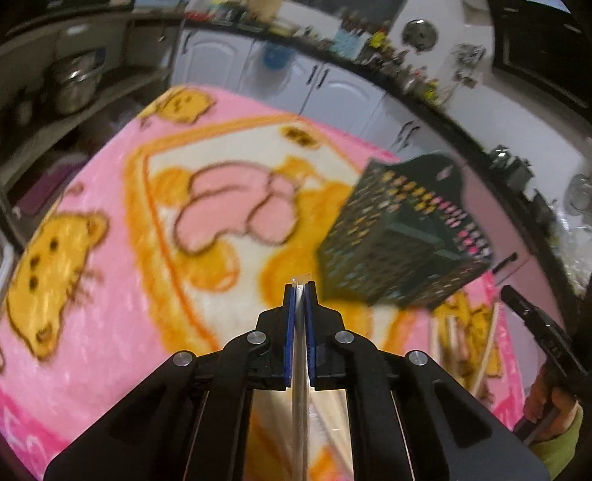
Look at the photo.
Please compare point [426, 116] and point [436, 262] and say which is nearer to the camera. Answer: Point [436, 262].
Which has more distance from the camera: point [196, 215] or point [359, 64]? Answer: Point [359, 64].
How far would I have to move to get from point [426, 116] to point [401, 47] in a straight line? Answer: 1.113m.
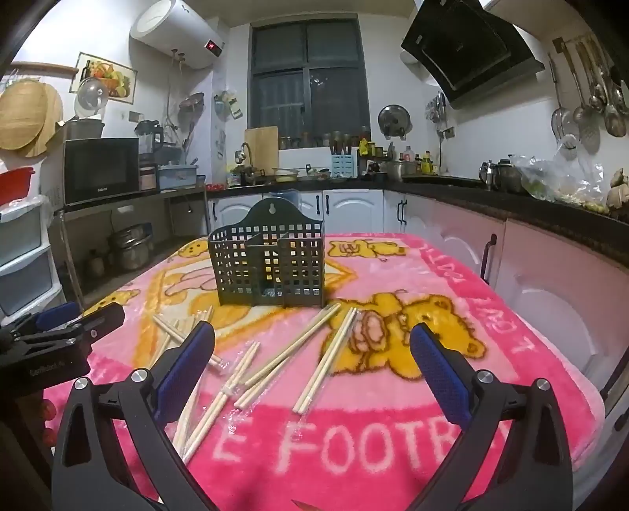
Please compare point [373, 418] and point [433, 104] and say which is nearer to the camera. Answer: Point [373, 418].
Which has more distance from the camera: point [285, 280] or point [383, 121]? Answer: Point [383, 121].
How far would I have to move to get from point [373, 418] to point [383, 121] in a straight line? Answer: 2.207m.
